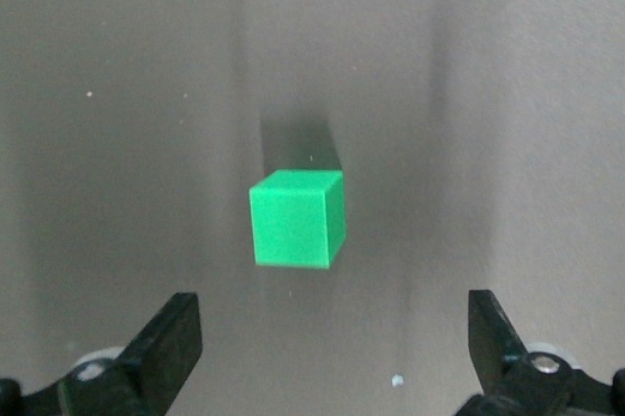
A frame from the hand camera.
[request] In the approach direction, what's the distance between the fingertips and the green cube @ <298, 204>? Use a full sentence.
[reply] The fingertips would come level with the green cube @ <298, 204> after a forward move of 4.2 centimeters.
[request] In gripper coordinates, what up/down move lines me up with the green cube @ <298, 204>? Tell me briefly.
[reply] You'd move 3.3 centimeters up.
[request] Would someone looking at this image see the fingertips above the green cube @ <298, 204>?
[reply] No.
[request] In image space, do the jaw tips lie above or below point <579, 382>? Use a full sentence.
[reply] In the image, the jaw tips are above point <579, 382>.
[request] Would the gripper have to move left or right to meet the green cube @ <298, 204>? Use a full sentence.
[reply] To grasp the green cube @ <298, 204>, the jaws have to slide left.
